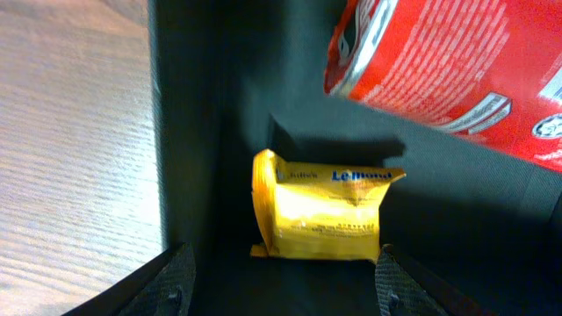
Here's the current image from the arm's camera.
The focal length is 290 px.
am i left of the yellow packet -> Yes
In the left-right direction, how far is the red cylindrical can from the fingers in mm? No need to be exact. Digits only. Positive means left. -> -47
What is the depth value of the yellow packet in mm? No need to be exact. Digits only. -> 138
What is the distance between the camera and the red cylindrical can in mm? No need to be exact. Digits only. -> 78
